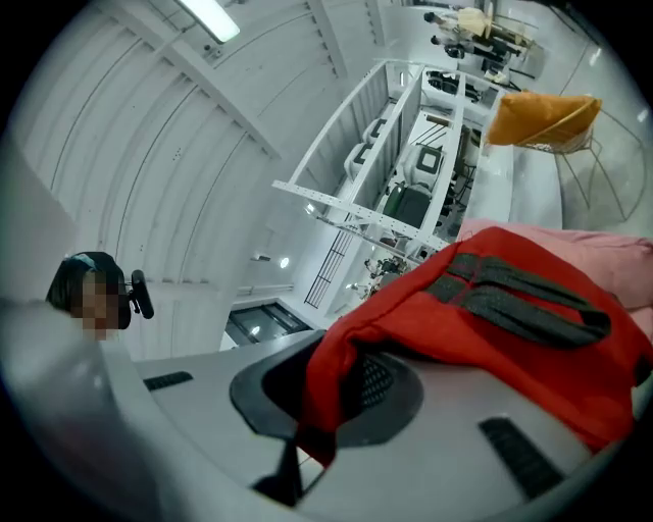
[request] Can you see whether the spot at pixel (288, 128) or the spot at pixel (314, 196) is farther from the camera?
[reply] spot at pixel (288, 128)
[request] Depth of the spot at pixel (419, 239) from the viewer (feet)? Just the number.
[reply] 2.1
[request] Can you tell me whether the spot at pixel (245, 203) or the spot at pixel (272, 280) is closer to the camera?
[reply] spot at pixel (245, 203)
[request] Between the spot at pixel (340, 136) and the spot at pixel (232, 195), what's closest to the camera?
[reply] spot at pixel (340, 136)
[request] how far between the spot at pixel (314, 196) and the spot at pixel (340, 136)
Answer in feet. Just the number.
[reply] 2.3
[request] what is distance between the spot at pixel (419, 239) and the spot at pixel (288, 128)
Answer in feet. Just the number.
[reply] 6.9
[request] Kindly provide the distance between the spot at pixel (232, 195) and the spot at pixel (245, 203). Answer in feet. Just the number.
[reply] 0.7
